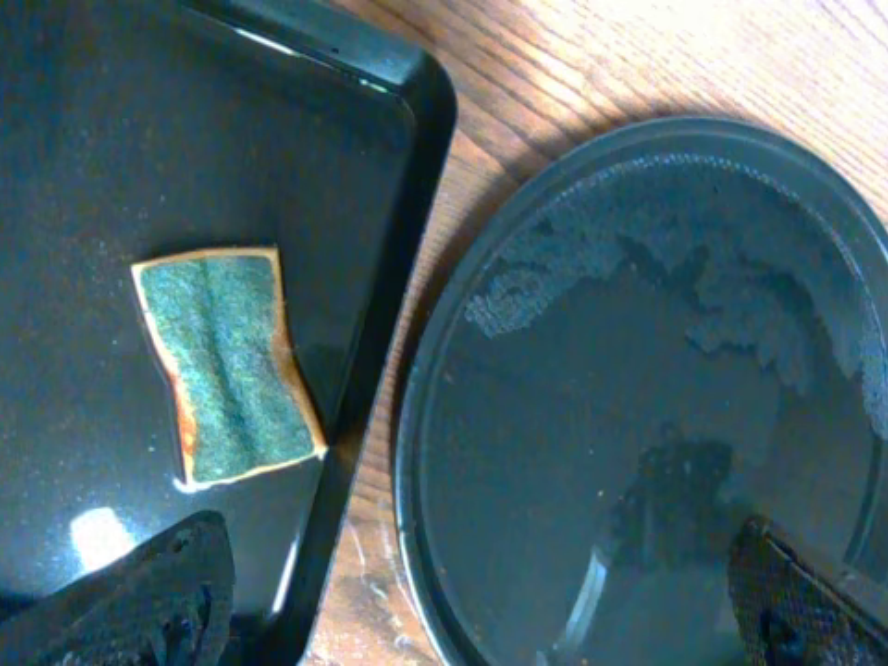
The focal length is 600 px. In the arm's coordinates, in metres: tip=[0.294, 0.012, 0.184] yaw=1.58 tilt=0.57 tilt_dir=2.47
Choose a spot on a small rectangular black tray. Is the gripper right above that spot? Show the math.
Small rectangular black tray: pixel (15, 204)
Where the gripper would land: (318, 398)
Gap right in the image ≈ -0.114 m
Gap up in the image ≈ 0.079 m
Image right, in the arm's axes = (cos(yaw), sin(yaw)) = (cos(1.58), sin(1.58)) = (-0.009, 1.000)
Image up, in the arm's axes = (-sin(yaw), cos(yaw)) = (-1.000, -0.009)
Move = gap right * image right + gap up * image up = -0.114 * (-0.009, 1.000) + 0.079 * (-1.000, -0.009) = (-0.078, -0.115) m
Target = tip + move = (0.294, 0.012) + (-0.078, -0.115) = (0.216, -0.103) m
Length of the move = sqrt((-0.078)^2 + (-0.115)^2) = 0.139 m
Lined up (within 0.02 m)? 0.139 >= 0.02, so no
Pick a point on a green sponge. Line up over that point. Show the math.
Green sponge: pixel (228, 365)
Where the gripper would land: (318, 398)
Gap right in the image ≈ -0.037 m
Gap up in the image ≈ 0.017 m
Image right, in the arm's axes = (cos(yaw), sin(yaw)) = (cos(1.58), sin(1.58)) = (-0.009, 1.000)
Image up, in the arm's axes = (-sin(yaw), cos(yaw)) = (-1.000, -0.009)
Move = gap right * image right + gap up * image up = -0.037 * (-0.009, 1.000) + 0.017 * (-1.000, -0.009) = (-0.017, -0.037) m
Target = tip + move = (0.294, 0.012) + (-0.017, -0.037) = (0.277, -0.025) m
Length of the move = sqrt((-0.017)^2 + (-0.037)^2) = 0.041 m
Lined up to begin with (within 0.02 m)? 0.041 >= 0.02, so no
